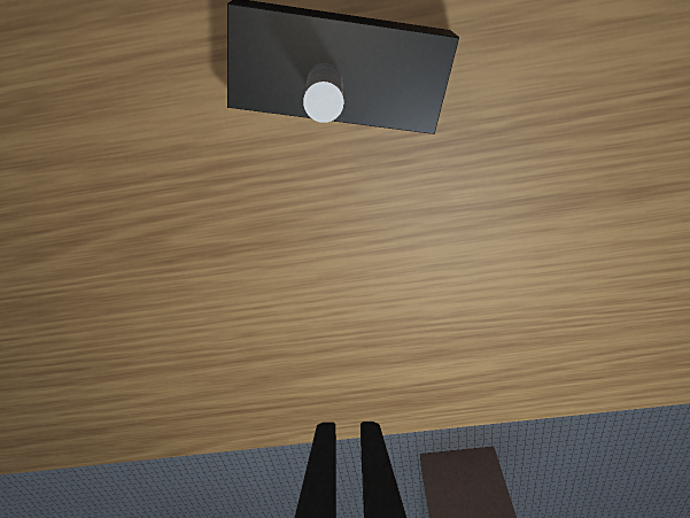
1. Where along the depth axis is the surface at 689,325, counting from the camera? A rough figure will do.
The surface at 689,325 has a depth from the camera of 0.57 meters.
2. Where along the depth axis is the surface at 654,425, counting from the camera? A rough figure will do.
The surface at 654,425 has a depth from the camera of 2.16 meters.
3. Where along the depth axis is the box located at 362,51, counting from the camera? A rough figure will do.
The box located at 362,51 has a depth from the camera of 0.35 meters.
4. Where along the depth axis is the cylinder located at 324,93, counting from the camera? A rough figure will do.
The cylinder located at 324,93 has a depth from the camera of 0.31 meters.
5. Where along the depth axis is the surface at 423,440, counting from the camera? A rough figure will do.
The surface at 423,440 has a depth from the camera of 2.18 meters.
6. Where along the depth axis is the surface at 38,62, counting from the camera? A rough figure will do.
The surface at 38,62 has a depth from the camera of 0.38 meters.
